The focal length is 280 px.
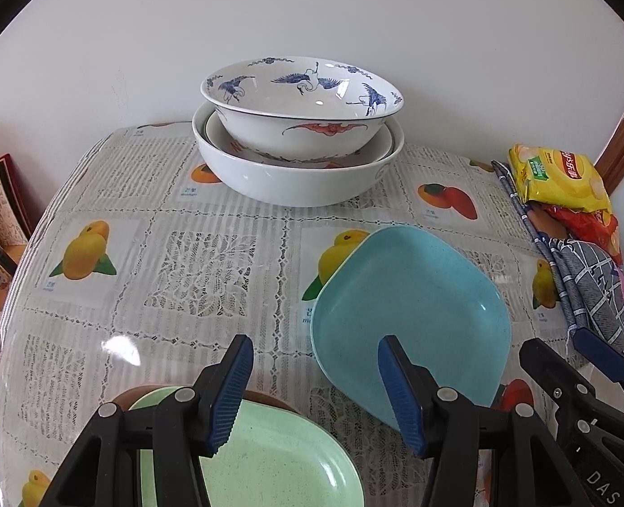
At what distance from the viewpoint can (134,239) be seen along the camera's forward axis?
0.688 feet

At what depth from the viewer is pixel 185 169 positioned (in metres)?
0.270

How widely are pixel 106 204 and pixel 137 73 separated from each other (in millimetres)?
200

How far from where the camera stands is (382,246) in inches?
8.22

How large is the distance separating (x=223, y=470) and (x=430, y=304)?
19.0cm

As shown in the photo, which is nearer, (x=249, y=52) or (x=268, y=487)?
(x=268, y=487)

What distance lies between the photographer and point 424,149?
14.34 inches

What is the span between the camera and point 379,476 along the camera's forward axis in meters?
0.132

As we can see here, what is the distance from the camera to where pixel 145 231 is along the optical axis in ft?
0.710

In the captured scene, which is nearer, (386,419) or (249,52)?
(386,419)

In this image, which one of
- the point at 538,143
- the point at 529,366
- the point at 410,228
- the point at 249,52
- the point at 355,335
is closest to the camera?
the point at 529,366

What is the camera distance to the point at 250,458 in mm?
124

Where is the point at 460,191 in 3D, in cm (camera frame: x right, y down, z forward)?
(19.0, -8.3, 31.4)

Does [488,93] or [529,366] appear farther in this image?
[488,93]

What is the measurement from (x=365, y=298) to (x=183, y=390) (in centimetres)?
14.7

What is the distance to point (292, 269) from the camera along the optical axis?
211mm

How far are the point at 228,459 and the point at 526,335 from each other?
274 mm

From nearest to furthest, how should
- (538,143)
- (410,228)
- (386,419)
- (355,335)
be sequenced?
(386,419)
(355,335)
(410,228)
(538,143)

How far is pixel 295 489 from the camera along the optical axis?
0.378ft

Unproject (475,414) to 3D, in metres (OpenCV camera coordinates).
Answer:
(0.047, 0.045, 0.059)

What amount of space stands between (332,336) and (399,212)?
0.150 m

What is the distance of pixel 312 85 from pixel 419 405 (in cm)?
32.5

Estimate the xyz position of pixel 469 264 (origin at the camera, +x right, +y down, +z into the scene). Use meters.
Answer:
(0.128, 0.007, 0.200)
